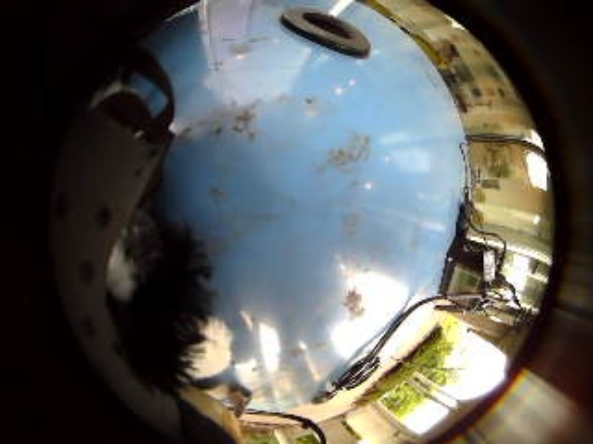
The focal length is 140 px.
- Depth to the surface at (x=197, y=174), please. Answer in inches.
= 1.7
